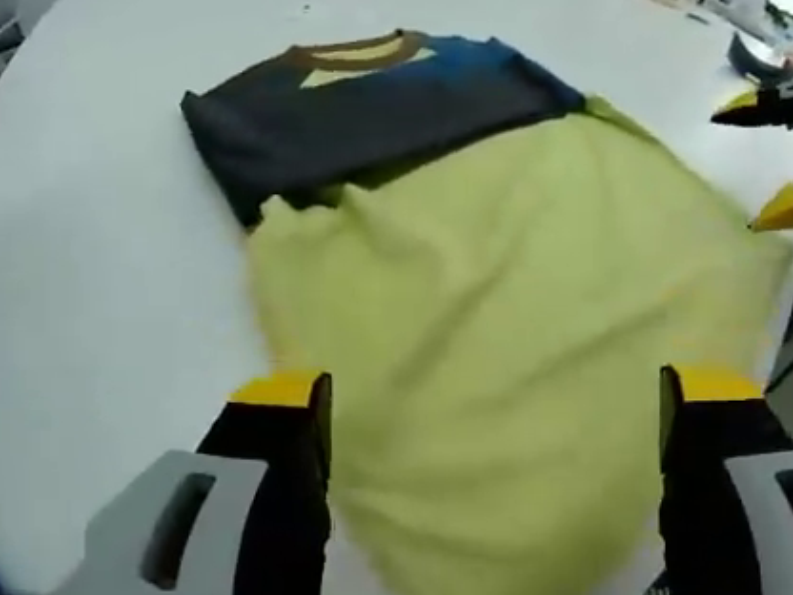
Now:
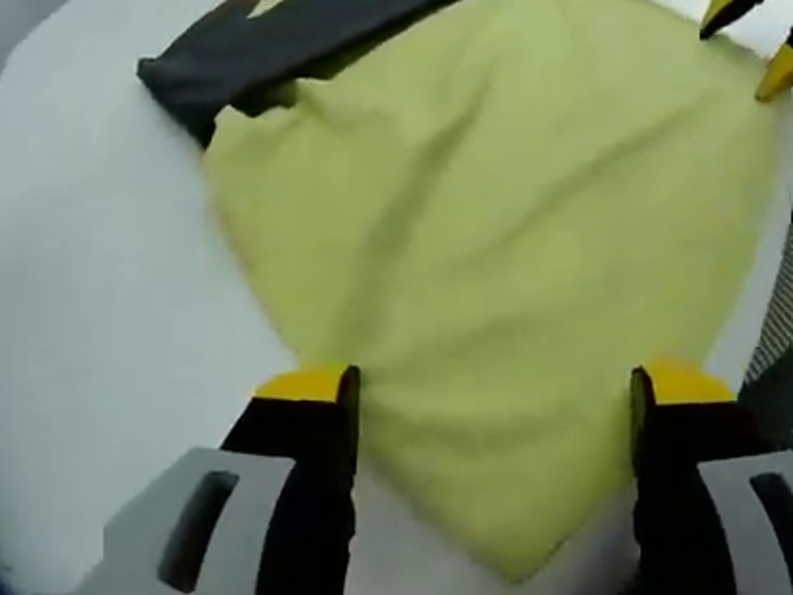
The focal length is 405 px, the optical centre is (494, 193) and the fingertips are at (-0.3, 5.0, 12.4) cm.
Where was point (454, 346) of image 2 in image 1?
[456, 476]
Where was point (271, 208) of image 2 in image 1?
[307, 317]
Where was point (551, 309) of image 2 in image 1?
[547, 460]
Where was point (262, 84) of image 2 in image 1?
[312, 183]
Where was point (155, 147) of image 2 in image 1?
[189, 200]
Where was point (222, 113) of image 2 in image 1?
[268, 202]
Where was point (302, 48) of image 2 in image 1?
[355, 151]
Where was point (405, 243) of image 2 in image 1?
[428, 376]
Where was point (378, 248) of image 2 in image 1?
[402, 378]
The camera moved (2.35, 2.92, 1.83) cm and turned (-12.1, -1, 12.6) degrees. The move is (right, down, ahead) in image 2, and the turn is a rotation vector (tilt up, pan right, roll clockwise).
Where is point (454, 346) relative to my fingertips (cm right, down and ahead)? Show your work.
Same point in image 1: (456, 476)
Lens distortion: too large to triangulate
Depth by eye ≈ 12.9 cm
Right of the camera ≈ -1.4 cm
Down from the camera ≈ 5.2 cm
Offset = (right, down, depth) − fingertips = (-1.4, 5.2, 12.9) − (-0.3, 5.0, 12.4) = (-1.1, 0.2, 0.5) cm
Between the fingers? yes
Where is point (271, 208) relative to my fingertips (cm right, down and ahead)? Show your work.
Same point in image 1: (307, 317)
Lens distortion: too large to triangulate
Depth by eye ≈ 14.8 cm
Right of the camera ≈ -9.2 cm
Down from the camera ≈ 0.6 cm
Offset = (right, down, depth) − fingertips = (-9.2, 0.6, 14.8) − (-0.3, 5.0, 12.4) = (-8.9, -4.4, 2.4) cm
Between the fingers? no
